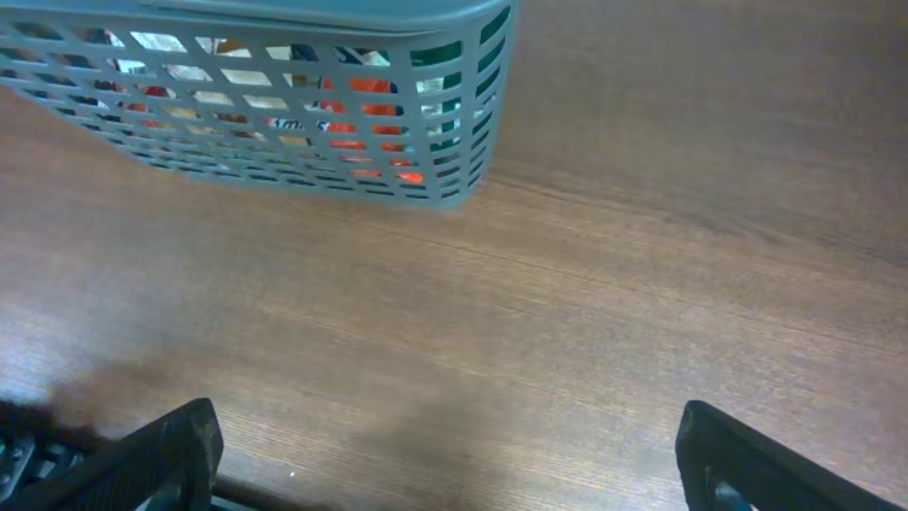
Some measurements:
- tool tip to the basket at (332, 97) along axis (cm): 20
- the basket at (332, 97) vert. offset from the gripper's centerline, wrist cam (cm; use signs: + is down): -4
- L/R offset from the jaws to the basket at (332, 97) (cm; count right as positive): -7
